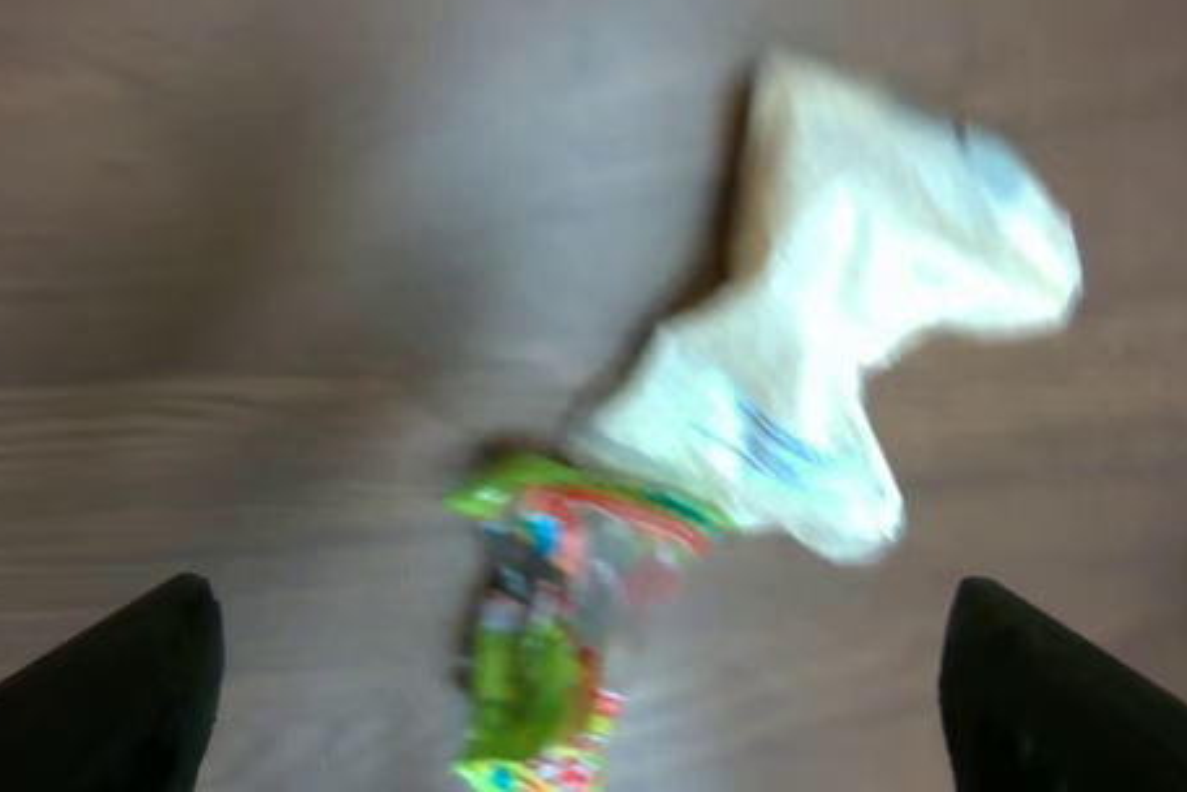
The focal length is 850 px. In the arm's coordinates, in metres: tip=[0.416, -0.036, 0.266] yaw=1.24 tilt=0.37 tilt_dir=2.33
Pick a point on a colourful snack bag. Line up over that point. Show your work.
Colourful snack bag: at (594, 535)
Spot straight below the gripper: (454, 323)
Offset right in the picture ≈ 0.058 m
Offset up in the picture ≈ -0.090 m
Picture right, in the arm's axes = (cos(yaw), sin(yaw)) = (cos(1.24), sin(1.24)) = (0.325, 0.946)
Picture up, in the arm's axes = (-sin(yaw), cos(yaw)) = (-0.946, 0.325)
Move = offset right · picture right + offset up · picture up = 0.058 · (0.325, 0.946) + (-0.090) · (-0.946, 0.325) = (0.104, 0.026) m
New position = tip + move = (0.416, -0.036) + (0.104, 0.026) = (0.520, -0.010) m
Length of the move = √(0.104² + 0.026²) = 0.107 m
Already lined up (within 0.02 m)? 0.107 ≥ 0.02, so no
